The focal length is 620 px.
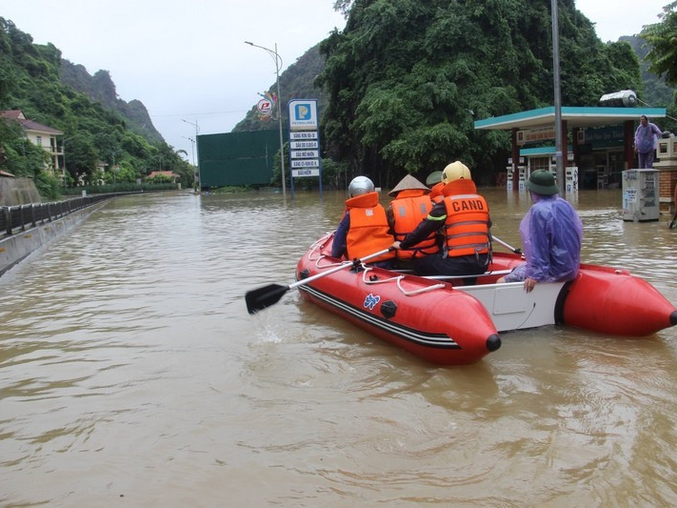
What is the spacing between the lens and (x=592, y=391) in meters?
4.33

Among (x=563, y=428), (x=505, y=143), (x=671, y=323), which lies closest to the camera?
(x=563, y=428)

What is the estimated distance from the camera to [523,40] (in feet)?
116

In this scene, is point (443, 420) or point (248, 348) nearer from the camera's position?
point (443, 420)

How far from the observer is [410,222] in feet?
21.5

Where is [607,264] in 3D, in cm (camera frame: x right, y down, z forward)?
(387, 15, 890)

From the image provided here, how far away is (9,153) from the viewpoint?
31.6 metres

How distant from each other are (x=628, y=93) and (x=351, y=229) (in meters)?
25.4

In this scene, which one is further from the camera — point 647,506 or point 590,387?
point 590,387

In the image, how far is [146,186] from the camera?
262 ft

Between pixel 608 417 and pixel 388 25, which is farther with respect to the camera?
pixel 388 25

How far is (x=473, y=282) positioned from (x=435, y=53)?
30.8m

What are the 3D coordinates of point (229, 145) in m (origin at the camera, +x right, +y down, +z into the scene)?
(-9.67, -9.67, 55.51)

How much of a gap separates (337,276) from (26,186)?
87.3 ft

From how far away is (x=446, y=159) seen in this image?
3232 centimetres

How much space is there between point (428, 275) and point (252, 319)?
202cm

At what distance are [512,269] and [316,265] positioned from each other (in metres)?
2.26

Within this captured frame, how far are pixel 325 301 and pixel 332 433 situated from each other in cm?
304

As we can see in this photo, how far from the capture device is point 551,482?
3.13 m

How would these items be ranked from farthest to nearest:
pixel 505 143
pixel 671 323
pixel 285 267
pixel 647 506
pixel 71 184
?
pixel 71 184
pixel 505 143
pixel 285 267
pixel 671 323
pixel 647 506

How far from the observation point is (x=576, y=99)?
37110 millimetres

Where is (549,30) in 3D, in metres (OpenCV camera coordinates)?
(12.42, -13.15, 36.44)

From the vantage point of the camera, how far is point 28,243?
1358 centimetres
